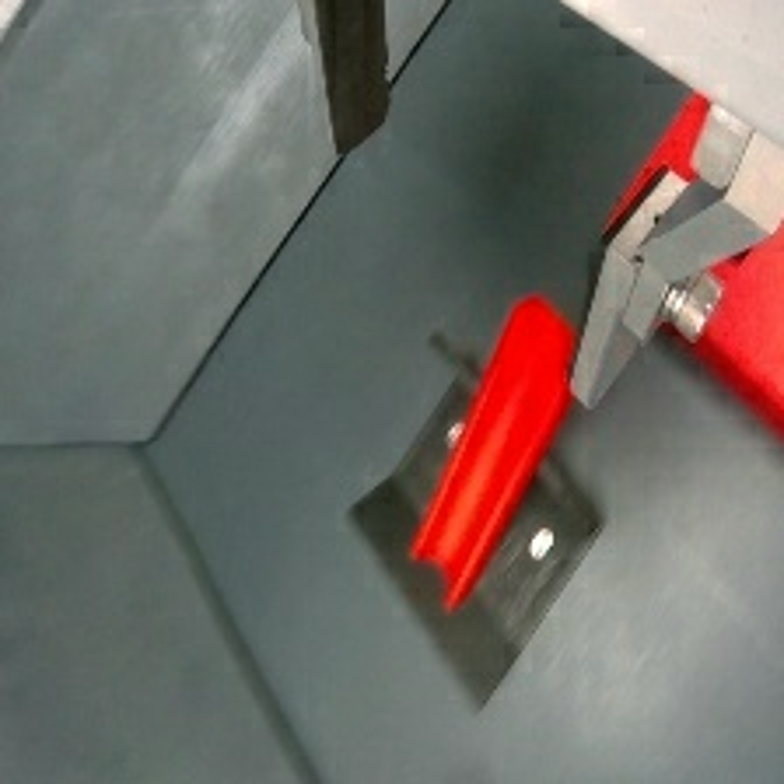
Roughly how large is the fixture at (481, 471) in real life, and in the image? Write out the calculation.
Physical span ≈ 15.2 cm
Edge pixels: (434, 567), (559, 317)
Apparent span = sqrt((559 - 434)^2 + (567 - 317)^2) = 280 px
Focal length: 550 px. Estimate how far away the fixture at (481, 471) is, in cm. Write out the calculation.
Depth = focal length * physical span / apparent span = 550 * 15.2 / 280 = 29.9 cm
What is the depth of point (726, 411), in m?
0.327
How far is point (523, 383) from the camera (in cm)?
27.1
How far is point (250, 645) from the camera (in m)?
0.397
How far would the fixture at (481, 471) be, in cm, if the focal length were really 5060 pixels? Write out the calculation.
Depth = focal length * physical span / apparent span = 5060 * 15.2 / 280 = 274.7 cm
